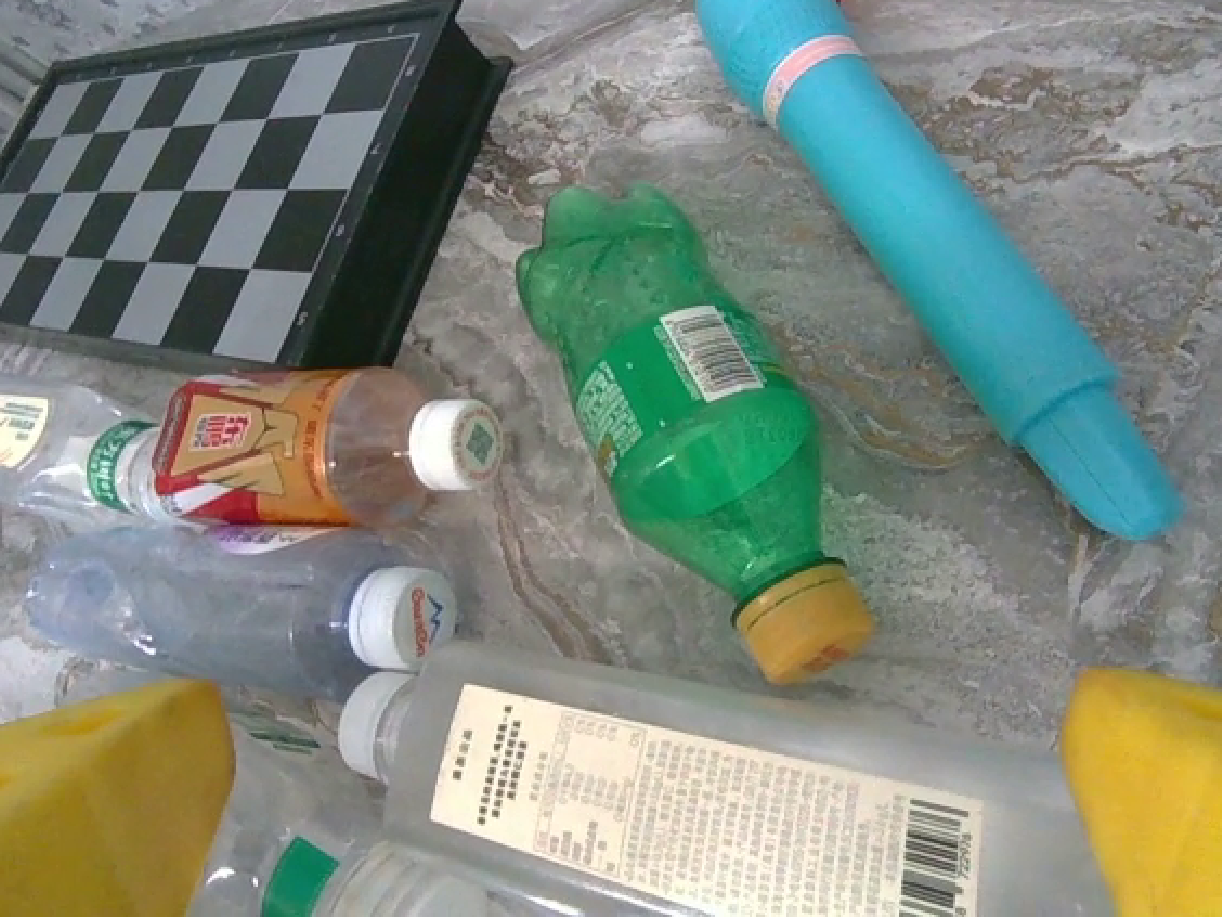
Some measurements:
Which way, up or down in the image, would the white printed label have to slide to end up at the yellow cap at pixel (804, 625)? Up
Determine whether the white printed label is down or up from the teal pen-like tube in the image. Down
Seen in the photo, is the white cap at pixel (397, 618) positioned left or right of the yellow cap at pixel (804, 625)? Left
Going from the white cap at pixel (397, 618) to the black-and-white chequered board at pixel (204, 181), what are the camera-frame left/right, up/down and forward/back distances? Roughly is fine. 0.14 metres to the left / 0.17 metres up / 0.15 metres forward
